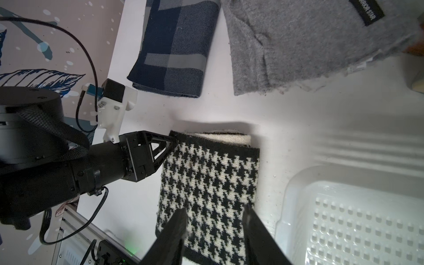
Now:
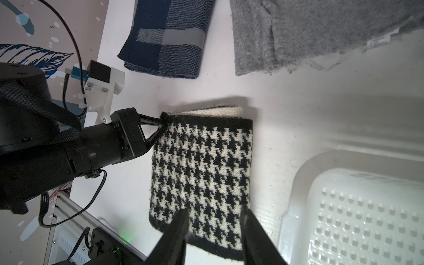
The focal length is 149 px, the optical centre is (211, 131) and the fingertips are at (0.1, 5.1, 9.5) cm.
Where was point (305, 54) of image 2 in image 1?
[294, 78]
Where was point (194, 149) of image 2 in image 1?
[204, 171]
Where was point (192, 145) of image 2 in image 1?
[202, 167]
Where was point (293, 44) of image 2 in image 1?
[282, 70]
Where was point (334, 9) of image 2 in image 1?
[316, 41]
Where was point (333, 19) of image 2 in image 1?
[316, 50]
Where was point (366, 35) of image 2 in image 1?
[344, 63]
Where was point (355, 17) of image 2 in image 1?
[334, 49]
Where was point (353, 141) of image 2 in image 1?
[340, 154]
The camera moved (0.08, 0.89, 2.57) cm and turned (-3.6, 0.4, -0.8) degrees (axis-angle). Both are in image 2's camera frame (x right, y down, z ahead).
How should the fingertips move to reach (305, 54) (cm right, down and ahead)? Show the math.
Match in image 1: (294, 78)
Lens distortion: small
Without the rotation = (294, 78) rotated by (3.6, -0.4, 0.8) degrees = (295, 69)
Parallax in y = 69 - 54 = 15 px
Pixels from centre = 69 - 131 = -62 px
Depth = (focal length · move down - pixels from centre · move ahead) / parallax = (149 · 0.89 - (-62) · 2.57) / 15 = (132.61 - (-159.34)) / 15 = 291.95 / 15 = 19.5 cm
Right of the camera ≈ 12.3 cm
Down from the camera ≈ -9.5 cm
Offset = (right, down, depth) - fingertips = (12.3, -9.5, 19.5) - (0.1, 5.1, 9.5) = (12.2, -14.6, 10.0) cm
Would closing now pinch that exact spot? no
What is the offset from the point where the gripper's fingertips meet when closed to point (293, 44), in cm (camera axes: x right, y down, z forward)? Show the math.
Match in image 1: (282, 70)
Lens distortion: small
Without the rotation = (282, 70) rotated by (3.6, -0.4, 0.8) degrees = (284, 60)
Parallax in y = 60 - 44 = 16 px
Pixels from centre = 60 - 131 = -71 px
Depth = (focal length · move down - pixels from centre · move ahead) / parallax = (149 · 0.89 - (-71) · 2.57) / 16 = (132.61 - (-182.47)) / 16 = 315.08 / 16 = 19.7 cm
Right of the camera ≈ 10.8 cm
Down from the camera ≈ -10.8 cm
Offset = (right, down, depth) - fingertips = (10.8, -10.8, 19.7) - (0.1, 5.1, 9.5) = (10.7, -15.9, 10.2) cm
Would closing now pinch that exact spot? no
